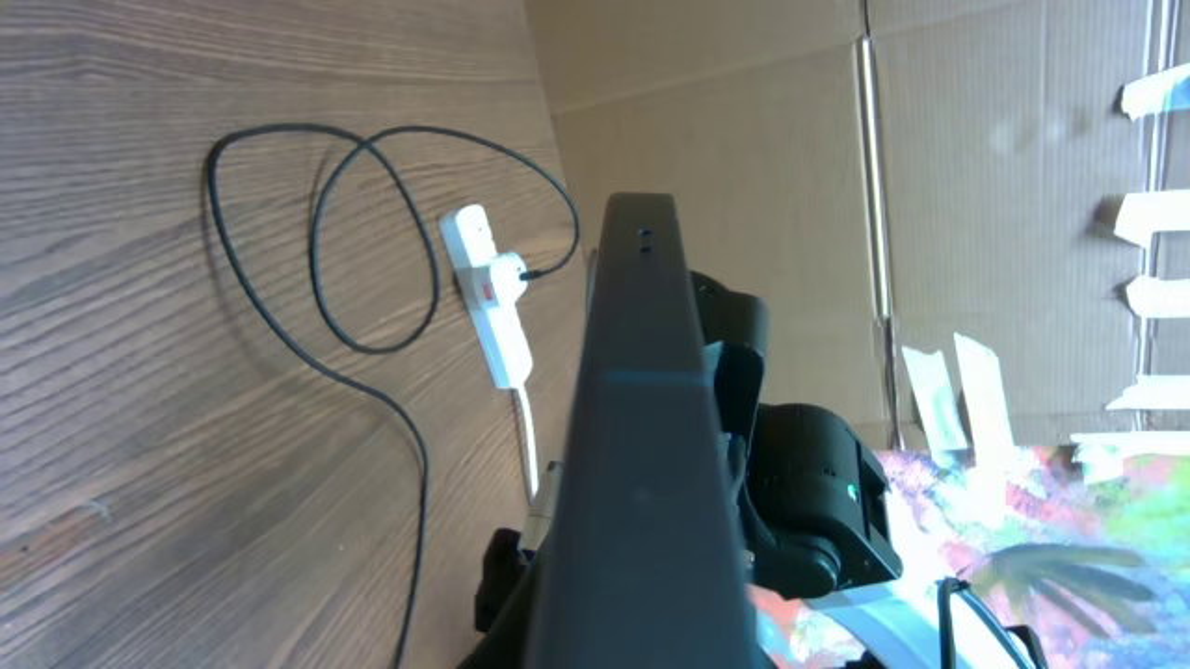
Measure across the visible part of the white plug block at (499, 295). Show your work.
Physical size ≈ 20.0 cm
Edge pixels: (466, 206), (527, 372)
Apparent size = √((527 - 466)² + (372 - 206)²) = 177 px
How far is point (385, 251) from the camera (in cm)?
53.6
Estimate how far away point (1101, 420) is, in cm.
84.5
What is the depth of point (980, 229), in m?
0.799
